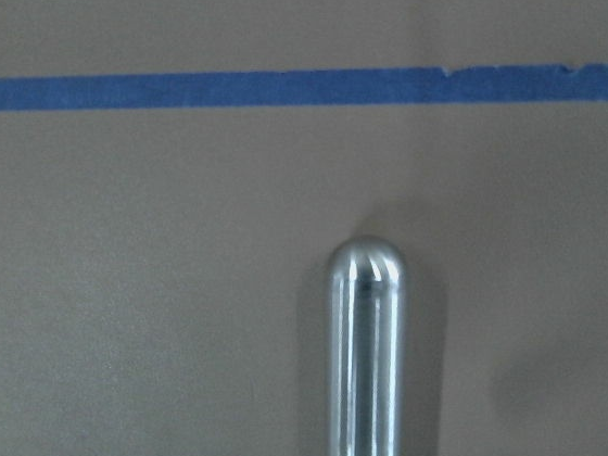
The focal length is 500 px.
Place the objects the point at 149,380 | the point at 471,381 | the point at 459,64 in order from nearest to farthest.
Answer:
1. the point at 459,64
2. the point at 471,381
3. the point at 149,380

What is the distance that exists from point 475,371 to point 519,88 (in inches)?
3.48

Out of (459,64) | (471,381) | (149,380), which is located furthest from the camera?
(149,380)

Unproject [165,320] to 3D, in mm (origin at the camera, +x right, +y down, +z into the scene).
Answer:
(-47, 32, 175)

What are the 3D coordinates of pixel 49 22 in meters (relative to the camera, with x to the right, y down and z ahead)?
(-0.074, -0.060, 0.149)

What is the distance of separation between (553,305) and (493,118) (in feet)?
0.198

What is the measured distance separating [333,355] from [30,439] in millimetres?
132

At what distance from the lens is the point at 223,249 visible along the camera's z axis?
163mm

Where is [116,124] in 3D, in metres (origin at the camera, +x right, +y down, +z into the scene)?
(-0.057, -0.032, 0.156)

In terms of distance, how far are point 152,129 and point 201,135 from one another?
0.015 meters

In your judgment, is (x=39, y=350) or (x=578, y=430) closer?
(x=578, y=430)

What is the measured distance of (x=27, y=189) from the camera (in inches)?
6.59

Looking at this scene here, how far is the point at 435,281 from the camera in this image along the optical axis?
155mm

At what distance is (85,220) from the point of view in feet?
0.551

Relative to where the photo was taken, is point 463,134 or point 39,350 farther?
point 39,350

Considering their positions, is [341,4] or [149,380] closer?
[341,4]

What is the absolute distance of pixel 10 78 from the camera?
0.157 meters

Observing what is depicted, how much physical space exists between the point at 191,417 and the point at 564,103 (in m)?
0.160

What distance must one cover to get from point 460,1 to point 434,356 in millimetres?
105

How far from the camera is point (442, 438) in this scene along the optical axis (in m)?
0.170

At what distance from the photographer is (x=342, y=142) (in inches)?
5.78

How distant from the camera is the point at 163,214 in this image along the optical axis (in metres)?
0.163

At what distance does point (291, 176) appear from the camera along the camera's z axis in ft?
0.500
